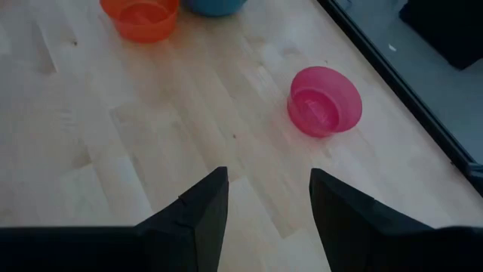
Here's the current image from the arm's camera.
If only the left half of the picture were kept, would the part of the hot pink bowl at pixel (324, 101) be cropped out?
Yes
Suppose someone pokes the hot pink bowl at pixel (324, 101) so it slides right in the picture; does it go away from the centre or toward the centre of the frame?
Away from the centre
